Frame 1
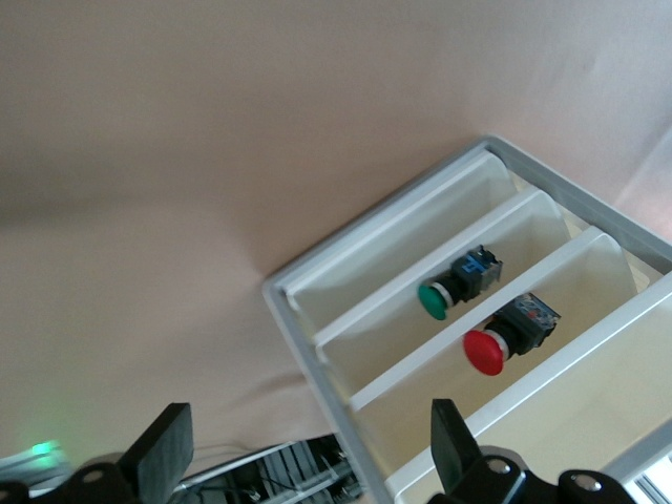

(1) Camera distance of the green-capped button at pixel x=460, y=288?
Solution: 14.9 inches
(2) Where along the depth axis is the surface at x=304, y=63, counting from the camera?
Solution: 11.0 inches
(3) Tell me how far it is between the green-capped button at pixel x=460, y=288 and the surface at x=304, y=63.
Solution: 9.2 inches
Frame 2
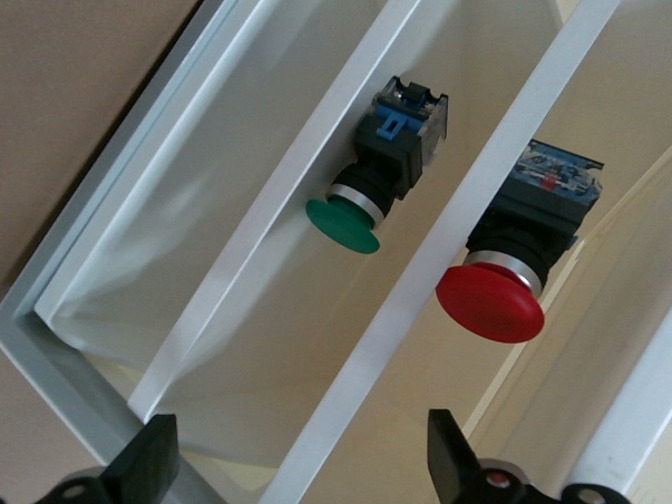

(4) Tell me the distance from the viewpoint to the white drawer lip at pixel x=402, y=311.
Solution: 5.6 inches
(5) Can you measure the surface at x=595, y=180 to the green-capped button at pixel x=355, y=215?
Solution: 3.7 inches
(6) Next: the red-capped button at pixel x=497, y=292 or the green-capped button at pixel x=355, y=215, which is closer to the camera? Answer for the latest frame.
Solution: the red-capped button
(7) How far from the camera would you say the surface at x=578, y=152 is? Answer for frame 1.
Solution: 20.4 inches
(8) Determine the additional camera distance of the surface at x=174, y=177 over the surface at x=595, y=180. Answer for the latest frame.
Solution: 1.7 inches
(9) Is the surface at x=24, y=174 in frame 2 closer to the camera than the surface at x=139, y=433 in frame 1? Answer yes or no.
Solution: yes
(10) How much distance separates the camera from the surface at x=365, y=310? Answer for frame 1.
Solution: 14.0 inches
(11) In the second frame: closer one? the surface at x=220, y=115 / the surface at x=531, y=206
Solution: the surface at x=531, y=206
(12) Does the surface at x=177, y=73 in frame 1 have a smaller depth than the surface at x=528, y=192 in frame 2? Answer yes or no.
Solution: no
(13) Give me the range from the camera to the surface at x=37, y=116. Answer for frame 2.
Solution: 6.5 inches
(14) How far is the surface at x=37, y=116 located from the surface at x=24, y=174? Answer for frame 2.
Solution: 1.0 inches
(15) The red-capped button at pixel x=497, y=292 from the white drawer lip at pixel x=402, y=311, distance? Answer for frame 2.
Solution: 1.2 inches
